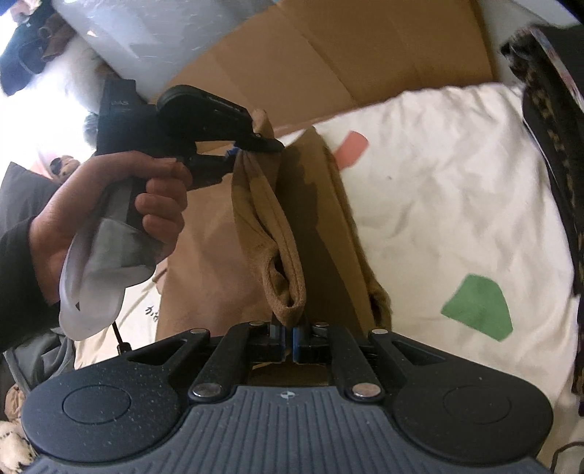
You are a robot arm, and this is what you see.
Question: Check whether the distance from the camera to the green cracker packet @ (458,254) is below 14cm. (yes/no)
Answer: I can't see the green cracker packet here.

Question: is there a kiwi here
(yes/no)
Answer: No.

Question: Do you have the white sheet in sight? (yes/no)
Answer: Yes.

